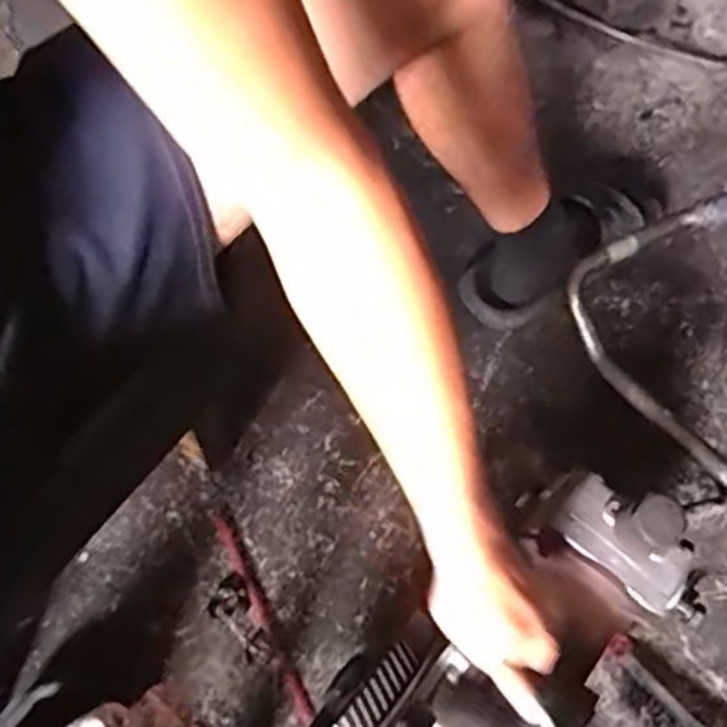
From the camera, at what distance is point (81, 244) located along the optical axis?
1.588ft

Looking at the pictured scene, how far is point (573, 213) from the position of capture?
2.752 feet

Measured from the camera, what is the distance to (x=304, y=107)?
1.056ft

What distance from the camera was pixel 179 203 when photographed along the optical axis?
1.631 ft

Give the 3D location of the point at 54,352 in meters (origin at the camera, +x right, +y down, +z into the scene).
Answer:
(-0.192, -0.006, 0.499)

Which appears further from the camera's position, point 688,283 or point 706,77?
point 706,77

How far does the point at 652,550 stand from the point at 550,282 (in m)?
0.332

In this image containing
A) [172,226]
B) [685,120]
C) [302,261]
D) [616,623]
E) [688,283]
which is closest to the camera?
[302,261]

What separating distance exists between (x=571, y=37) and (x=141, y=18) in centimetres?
98.3

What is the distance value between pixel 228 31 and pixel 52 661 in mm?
605

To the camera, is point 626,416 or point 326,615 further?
point 626,416

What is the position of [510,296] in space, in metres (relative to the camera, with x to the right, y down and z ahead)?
(0.164, -0.074, 0.863)

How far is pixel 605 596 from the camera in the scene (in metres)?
0.596

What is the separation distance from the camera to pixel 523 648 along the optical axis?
0.481 meters

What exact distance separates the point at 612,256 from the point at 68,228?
48.0 cm

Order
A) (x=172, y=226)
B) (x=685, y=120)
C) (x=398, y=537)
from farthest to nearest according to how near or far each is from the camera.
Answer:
(x=685, y=120)
(x=398, y=537)
(x=172, y=226)

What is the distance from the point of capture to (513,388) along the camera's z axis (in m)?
0.878

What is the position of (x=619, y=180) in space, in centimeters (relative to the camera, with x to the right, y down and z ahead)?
(31.2, -22.2, 94.2)

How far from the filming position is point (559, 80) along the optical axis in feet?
3.608

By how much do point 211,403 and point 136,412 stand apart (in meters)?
0.114

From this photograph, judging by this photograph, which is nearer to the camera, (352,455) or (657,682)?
(657,682)

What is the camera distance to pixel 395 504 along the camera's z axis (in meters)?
0.781

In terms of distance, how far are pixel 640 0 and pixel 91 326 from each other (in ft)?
2.944
